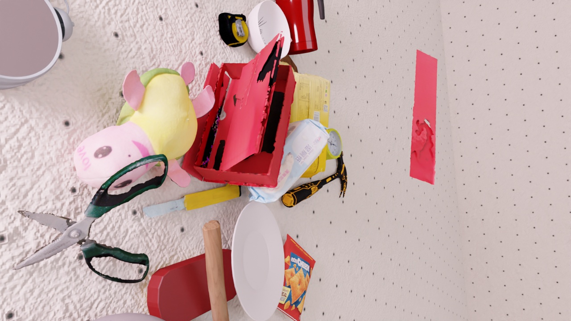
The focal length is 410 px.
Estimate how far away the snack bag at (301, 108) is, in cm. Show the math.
Edges: (290, 59), (311, 177)
Physical size across the view ≈ 25.5 cm
Size in the image = √((311 − 290)² + (177 − 59)²) = 120 px
Distance = focal length × physical size ÷ size in the image = 410 × 25.5 ÷ 120 = 87.1 cm
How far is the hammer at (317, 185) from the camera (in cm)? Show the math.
Edges: (284, 205), (344, 163)
Physical size across the view ≈ 17.8 cm
Size in the image = √((344 − 284)² + (205 − 163)²) = 73 px
Distance = focal length × physical size ÷ size in the image = 410 × 17.8 ÷ 73 = 100.0 cm
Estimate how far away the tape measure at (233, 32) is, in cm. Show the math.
Edges: (233, 14), (233, 47)
Physical size across the view ≈ 6.2 cm
Size in the image = 47 − 14 = 33 px
Distance = focal length × physical size ÷ size in the image = 410 × 6.2 ÷ 33 = 77.0 cm
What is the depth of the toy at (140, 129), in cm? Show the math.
Edges: (192, 63), (81, 180)
Physical size across the view ≈ 22.2 cm
Size in the image = √((192 − 81)² + (180 − 63)²) = 161 px
Distance = focal length × physical size ÷ size in the image = 410 × 22.2 ÷ 161 = 56.5 cm
